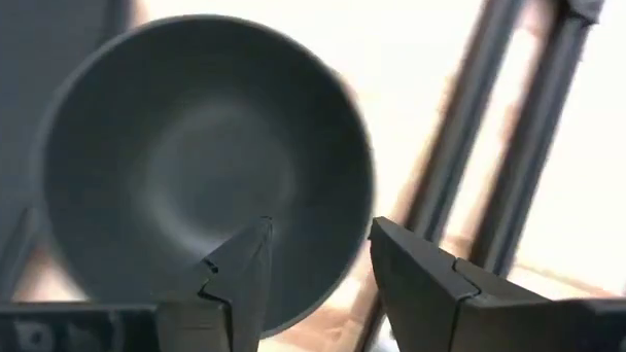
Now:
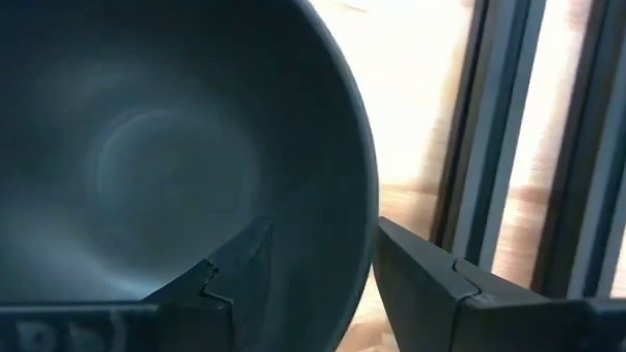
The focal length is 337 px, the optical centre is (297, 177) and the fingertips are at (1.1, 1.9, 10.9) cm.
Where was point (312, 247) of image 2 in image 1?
[319, 241]
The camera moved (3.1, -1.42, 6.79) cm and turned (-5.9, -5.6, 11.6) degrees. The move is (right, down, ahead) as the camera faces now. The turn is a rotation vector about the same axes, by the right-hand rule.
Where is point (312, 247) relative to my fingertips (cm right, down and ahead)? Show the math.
Same point in image 1: (319, 241)
Lens distortion: small
Without the rotation = (319, 241) rotated by (5.9, 5.6, -11.6) degrees = (361, 197)
Parallax in y = 197 − 247 = -50 px
Pixels from centre = 197 − 177 = 20 px
Depth = (focal length × move down − pixels from centre × move ahead) ÷ parallax = (337 × (-1.42) − 20 × 6.79) ÷ (-50) = (-478.54 − 135.8) ÷ (-50) = -614.34 ÷ (-50) = 12.3 cm
Right of the camera = (x − centre x) × depth ÷ focal length = (312 − 297) × 12.3 ÷ 337 = 0.5 cm
Down from the camera = (y − centre y) × depth ÷ focal length = (247 − 177) × 12.3 ÷ 337 = 2.6 cm
Offset = (right, down, depth) − fingertips = (0.5, 2.6, 12.3) − (1.1, 1.9, 10.9) = (-0.6, 0.7, 1.4) cm
Between the fingers? maybe
